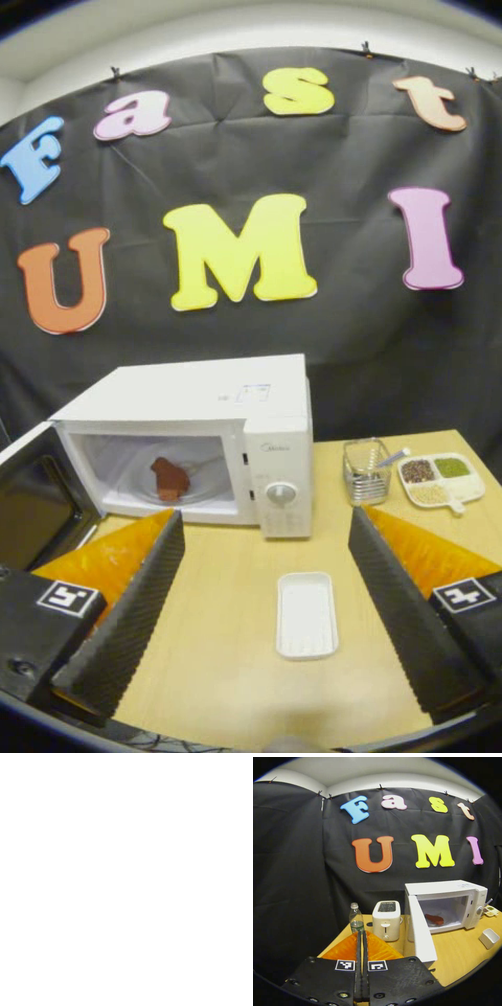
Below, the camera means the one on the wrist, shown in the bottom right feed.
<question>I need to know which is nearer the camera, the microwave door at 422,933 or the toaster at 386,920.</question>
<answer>I'd say the microwave door.</answer>
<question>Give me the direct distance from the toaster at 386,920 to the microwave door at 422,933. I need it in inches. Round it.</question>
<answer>Close to 10 inches.</answer>
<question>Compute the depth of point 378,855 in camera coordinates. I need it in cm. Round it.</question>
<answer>The depth is 75 centimeters.</answer>
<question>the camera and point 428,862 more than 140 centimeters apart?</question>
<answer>No.</answer>
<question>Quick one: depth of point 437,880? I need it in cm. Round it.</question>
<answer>It's 75 centimeters away.</answer>
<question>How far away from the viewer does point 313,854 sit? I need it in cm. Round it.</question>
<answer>Its depth is about 62 centimeters.</answer>
